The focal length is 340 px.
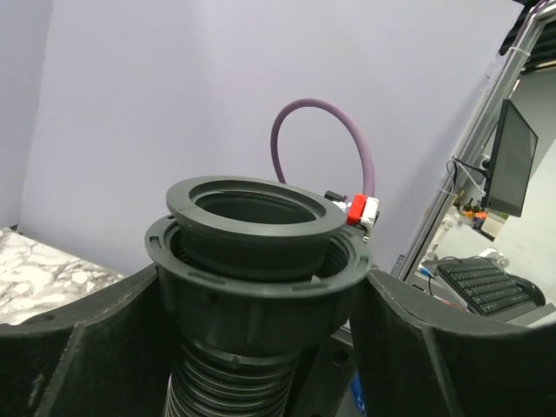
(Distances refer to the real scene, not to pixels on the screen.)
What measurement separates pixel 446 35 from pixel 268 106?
1.391ft

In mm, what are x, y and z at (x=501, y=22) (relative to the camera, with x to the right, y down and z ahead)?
(479, -412, 728)

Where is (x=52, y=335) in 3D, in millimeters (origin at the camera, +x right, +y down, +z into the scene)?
(-42, 22, 61)

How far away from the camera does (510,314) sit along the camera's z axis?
2.273 feet

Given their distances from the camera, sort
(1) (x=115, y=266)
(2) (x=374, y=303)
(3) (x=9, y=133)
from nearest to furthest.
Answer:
(2) (x=374, y=303) < (3) (x=9, y=133) < (1) (x=115, y=266)

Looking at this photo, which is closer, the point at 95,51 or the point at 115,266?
the point at 95,51

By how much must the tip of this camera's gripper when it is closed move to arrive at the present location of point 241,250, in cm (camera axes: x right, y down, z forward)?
(-0.5, -0.8, -5.1)

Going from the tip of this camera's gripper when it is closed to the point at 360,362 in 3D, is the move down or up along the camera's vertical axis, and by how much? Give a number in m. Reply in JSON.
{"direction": "down", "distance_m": 0.035}

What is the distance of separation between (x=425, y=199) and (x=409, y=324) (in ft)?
2.755

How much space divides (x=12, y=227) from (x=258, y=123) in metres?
0.765

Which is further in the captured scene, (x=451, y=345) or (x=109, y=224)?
(x=109, y=224)

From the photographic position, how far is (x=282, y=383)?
4.88 inches

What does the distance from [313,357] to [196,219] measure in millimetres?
109

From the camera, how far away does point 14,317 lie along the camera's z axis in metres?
0.662

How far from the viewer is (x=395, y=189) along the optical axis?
2.766 ft

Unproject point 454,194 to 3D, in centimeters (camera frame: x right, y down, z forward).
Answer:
(41.3, -4.4, 80.1)

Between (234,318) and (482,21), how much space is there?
2.943ft

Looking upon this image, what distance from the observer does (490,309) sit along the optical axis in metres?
0.654

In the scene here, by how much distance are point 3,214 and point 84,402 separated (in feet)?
3.578

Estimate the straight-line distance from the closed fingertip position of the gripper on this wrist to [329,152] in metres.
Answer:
0.714

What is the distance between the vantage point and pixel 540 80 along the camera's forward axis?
312.8cm

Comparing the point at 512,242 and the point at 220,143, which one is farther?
the point at 512,242

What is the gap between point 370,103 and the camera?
79.1cm

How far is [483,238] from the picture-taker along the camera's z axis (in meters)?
3.527

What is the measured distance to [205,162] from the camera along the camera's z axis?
2.854ft

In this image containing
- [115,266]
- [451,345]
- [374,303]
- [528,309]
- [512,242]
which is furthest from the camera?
[512,242]

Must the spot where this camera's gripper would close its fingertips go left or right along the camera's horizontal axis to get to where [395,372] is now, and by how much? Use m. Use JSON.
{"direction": "right", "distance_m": 0.035}
